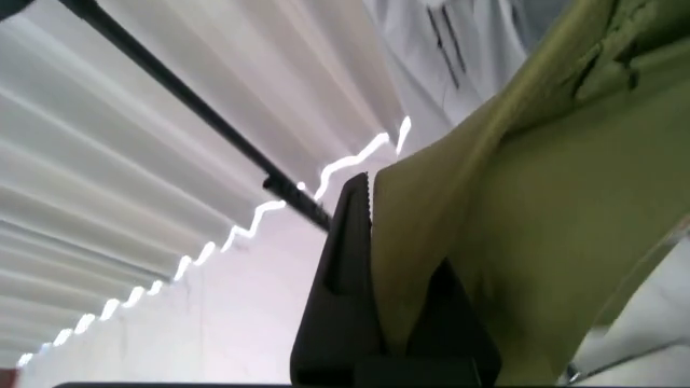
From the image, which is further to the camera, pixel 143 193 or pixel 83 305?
pixel 83 305

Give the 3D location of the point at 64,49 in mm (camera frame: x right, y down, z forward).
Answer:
(-783, -414, 957)

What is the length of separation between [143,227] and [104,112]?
56.6 cm

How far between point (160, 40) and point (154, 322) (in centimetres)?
132.6

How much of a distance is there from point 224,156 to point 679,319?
145.3cm

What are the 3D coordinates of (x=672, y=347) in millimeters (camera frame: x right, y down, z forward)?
(587, 270, 614)

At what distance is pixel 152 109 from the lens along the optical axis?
1.150 m

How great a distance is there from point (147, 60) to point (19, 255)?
1577 mm

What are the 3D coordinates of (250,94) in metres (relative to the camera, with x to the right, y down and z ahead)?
(-0.327, -0.360, 1.224)

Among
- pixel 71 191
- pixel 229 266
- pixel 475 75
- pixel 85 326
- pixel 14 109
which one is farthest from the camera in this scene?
pixel 85 326

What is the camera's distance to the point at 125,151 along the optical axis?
1220 mm

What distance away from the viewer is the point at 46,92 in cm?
100.9

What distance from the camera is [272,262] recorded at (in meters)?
1.502

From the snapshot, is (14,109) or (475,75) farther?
(14,109)

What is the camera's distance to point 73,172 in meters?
1.209

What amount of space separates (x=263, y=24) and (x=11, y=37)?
0.671 metres

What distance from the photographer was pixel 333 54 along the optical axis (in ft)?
3.863

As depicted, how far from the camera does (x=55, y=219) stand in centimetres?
132.3

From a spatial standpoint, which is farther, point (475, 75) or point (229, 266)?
point (229, 266)

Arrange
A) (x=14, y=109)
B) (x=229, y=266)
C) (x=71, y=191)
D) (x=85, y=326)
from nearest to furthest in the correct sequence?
(x=14, y=109), (x=71, y=191), (x=229, y=266), (x=85, y=326)

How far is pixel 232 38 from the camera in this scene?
1068 millimetres

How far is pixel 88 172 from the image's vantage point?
4.024ft

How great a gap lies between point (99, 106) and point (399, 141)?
109.6cm
